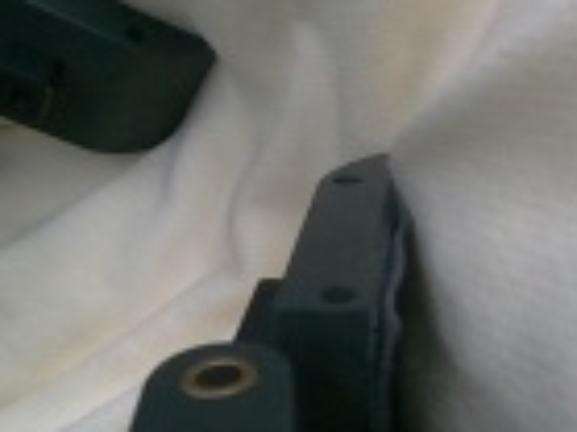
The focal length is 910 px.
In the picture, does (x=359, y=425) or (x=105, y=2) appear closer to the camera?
(x=359, y=425)

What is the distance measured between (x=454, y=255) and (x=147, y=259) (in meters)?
0.067

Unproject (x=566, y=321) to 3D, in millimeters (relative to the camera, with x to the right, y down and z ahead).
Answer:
(22, 8, 68)

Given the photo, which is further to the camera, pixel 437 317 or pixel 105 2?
pixel 105 2

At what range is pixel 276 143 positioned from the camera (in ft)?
0.384

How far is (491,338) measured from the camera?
0.237 feet

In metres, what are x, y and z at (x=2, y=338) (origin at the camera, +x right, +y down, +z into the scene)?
(-0.041, 0.018, 0.144)

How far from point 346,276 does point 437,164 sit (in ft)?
0.048

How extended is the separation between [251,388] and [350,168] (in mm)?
35

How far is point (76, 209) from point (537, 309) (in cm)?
8.8

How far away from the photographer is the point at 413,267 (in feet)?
0.272

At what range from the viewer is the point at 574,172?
7.1cm

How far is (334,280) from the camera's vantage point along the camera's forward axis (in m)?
0.076

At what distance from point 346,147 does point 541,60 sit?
3.1 cm

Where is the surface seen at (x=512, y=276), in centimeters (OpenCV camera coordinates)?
(1.9, 0.5, 7.3)

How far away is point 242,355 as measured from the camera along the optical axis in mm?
71

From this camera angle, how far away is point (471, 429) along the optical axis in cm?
7.5

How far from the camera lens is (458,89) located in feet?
0.264

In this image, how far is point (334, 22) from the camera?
0.321ft
